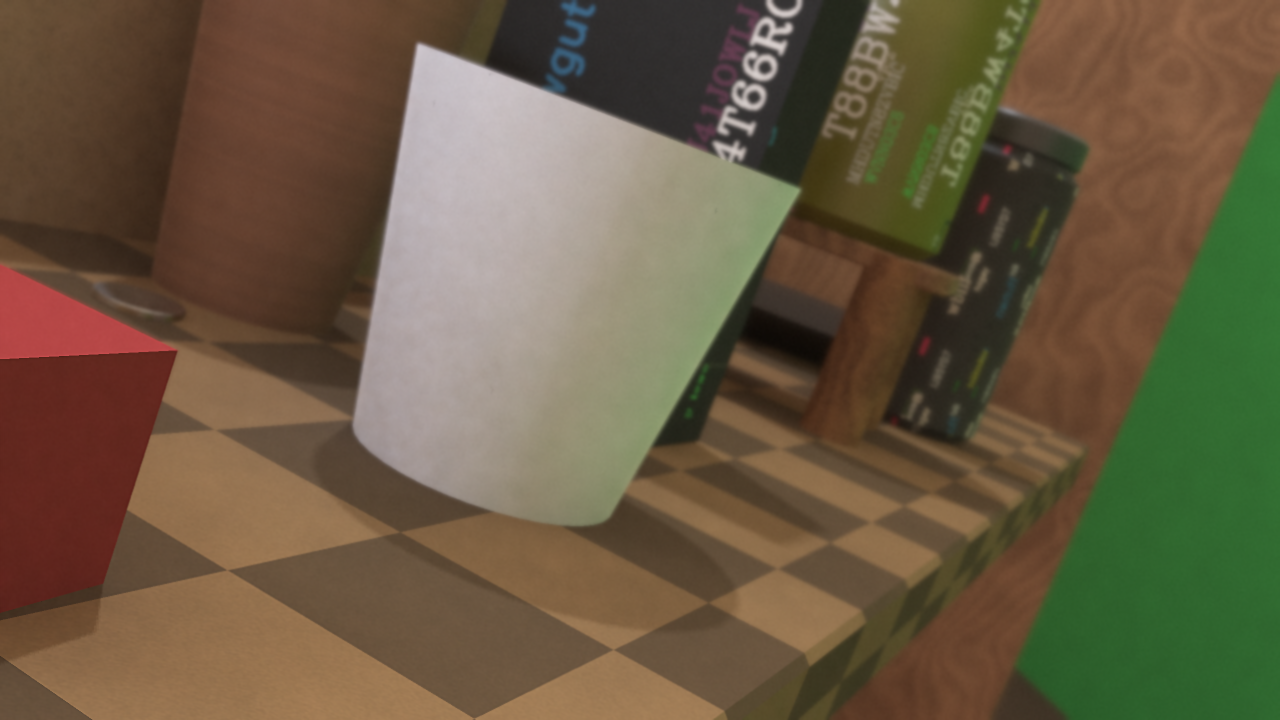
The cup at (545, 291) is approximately 0.069 m in width.
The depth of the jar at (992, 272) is 0.578 m.
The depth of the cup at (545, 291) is 0.253 m.
